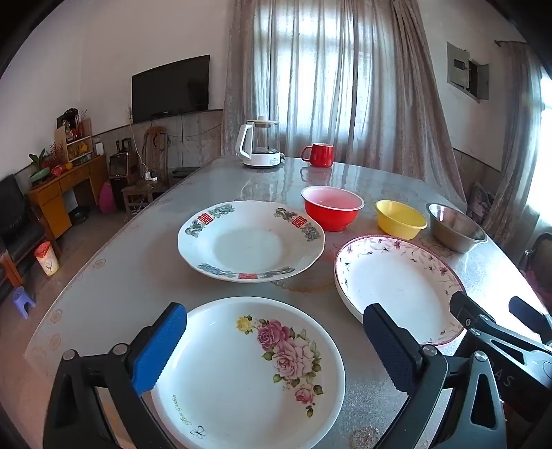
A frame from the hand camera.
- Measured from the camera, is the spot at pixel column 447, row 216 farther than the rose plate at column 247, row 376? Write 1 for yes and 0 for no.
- 1
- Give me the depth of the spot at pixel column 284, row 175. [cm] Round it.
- ~63 cm
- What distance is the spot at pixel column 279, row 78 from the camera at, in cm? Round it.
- ~143 cm
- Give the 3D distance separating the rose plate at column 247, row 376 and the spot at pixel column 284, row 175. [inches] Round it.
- ~23 in
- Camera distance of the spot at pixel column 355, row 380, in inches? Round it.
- ~6 in
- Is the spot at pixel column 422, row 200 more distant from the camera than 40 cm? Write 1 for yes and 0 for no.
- 1
